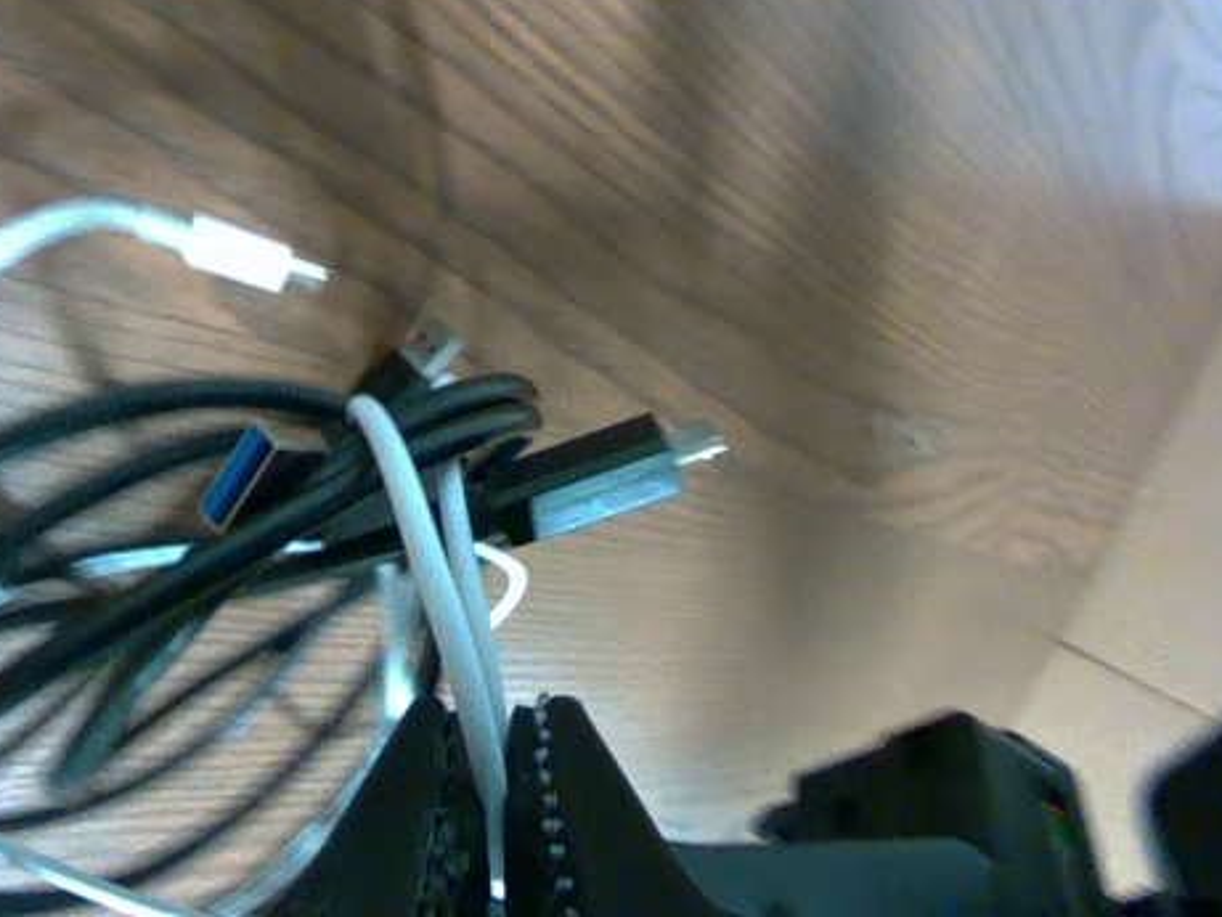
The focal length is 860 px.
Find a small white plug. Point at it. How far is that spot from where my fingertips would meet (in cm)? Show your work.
Where the fingertips would meet: pixel (487, 746), depth: about 9.5 cm
Small white plug: pixel (221, 250), depth: about 18.3 cm
Ahead = object depth - fingertip depth = 18.3 - 9.5 = 8.8 cm
Right of the fingertips: about -5.7 cm
Down from the fingertips: about -7.4 cm
Distance = sqrt(ahead^2 + right^2 + down^2) = sqrt(8.8^2 + (-5.7)^2 + (-7.4)^2) = 12.8 cm
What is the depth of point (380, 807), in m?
0.07
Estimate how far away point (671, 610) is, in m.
0.35
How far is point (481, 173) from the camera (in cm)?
21.6
